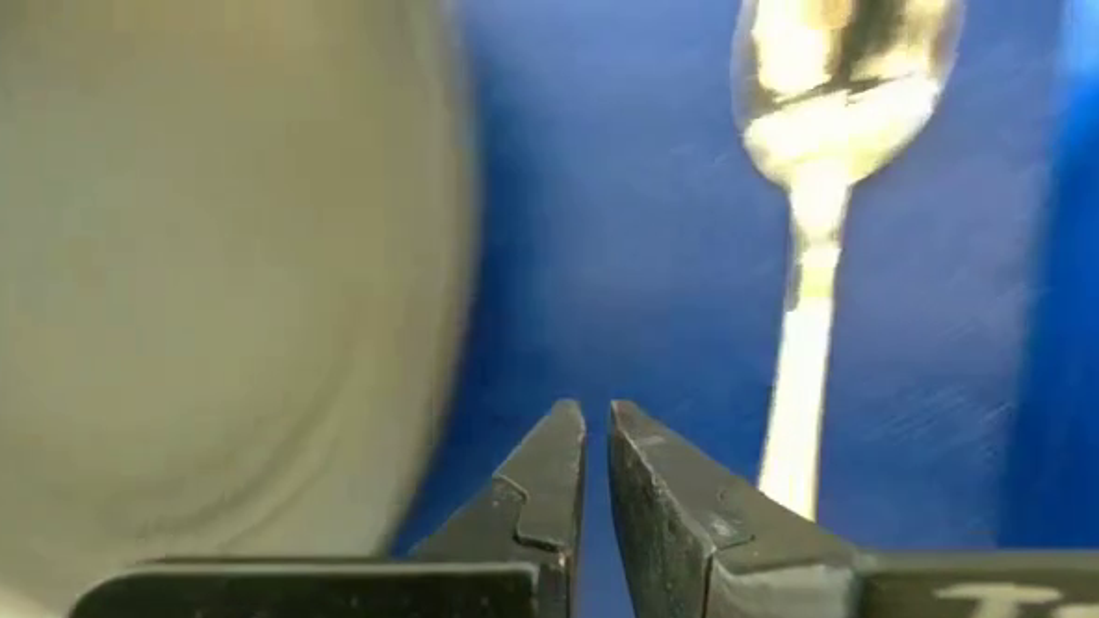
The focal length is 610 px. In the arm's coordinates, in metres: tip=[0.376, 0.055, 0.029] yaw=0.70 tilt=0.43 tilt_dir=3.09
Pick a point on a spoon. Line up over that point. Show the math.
Spoon: pixel (815, 279)
Spot straight below the gripper: (639, 402)
Error right in the picture ≈ 0.038 m
Error up in the picture ≈ 0.030 m
Picture right, in the arm's axes = (cos(yaw), sin(yaw)) = (cos(0.70), sin(0.70)) = (0.765, 0.644)
Picture up, in the arm's axes = (-sin(yaw), cos(yaw)) = (-0.644, 0.765)
Move = error right · picture right + error up · picture up = 0.038 · (0.765, 0.644) + 0.030 · (-0.644, 0.765) = (0.010, 0.047) m
Goal = tip + move = (0.376, 0.055) + (0.010, 0.047) = (0.386, 0.102) m
Length of the move = √(0.010² + 0.047²) = 0.048 m
Lined up to begin with (within 0.02 m)? 0.048 ≥ 0.02, so no
